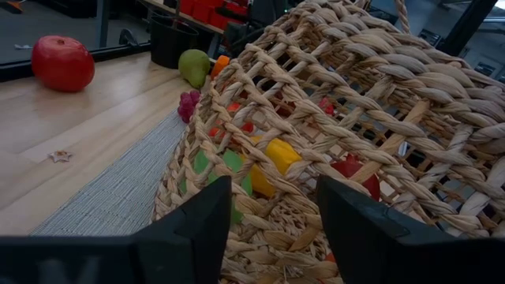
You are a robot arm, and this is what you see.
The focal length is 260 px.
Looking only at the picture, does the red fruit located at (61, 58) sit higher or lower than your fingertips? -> higher
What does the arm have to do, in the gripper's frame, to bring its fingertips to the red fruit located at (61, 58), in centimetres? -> 29.4 cm to the left, 4.4 cm up, 29.2 cm forward
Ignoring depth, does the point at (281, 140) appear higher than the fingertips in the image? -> yes
